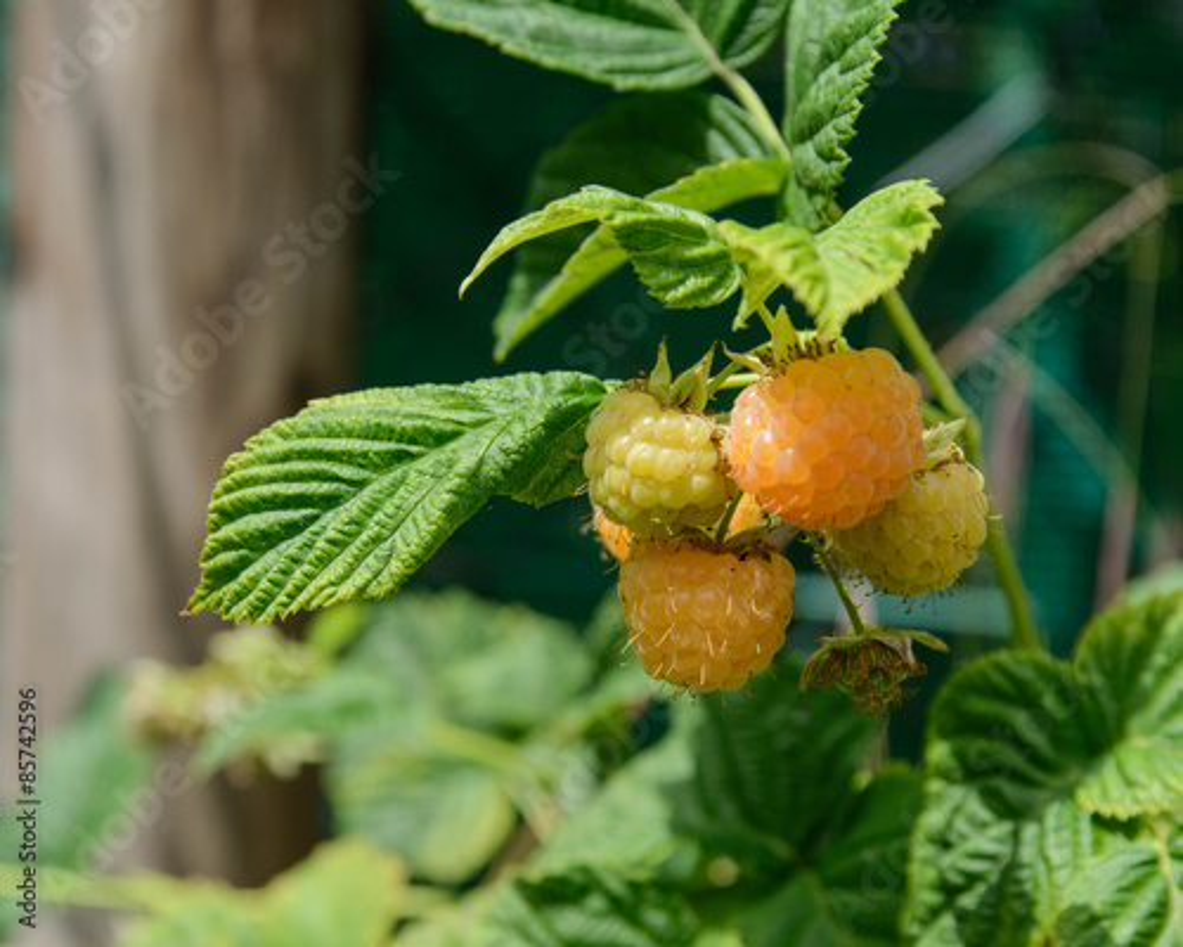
- How far away from the viewer does the unripe raspberry near 829,439 sit? A rough figure will do.
- 17cm.
- Sanity check: how long is the green leaf near 379,486 really? A rough figure will do.
- 5cm.
- Could you tell me whether the unripe raspberry near 829,439 would fit into a gap 4.7cm wide? True or false?
- True.
- What's the minimum gripper opening that fits around the green leaf near 379,486? A rough figure will do.
- 2cm.
- What does the raspberry cluster near 789,477 measure across? A rough figure will do.
- 4cm.
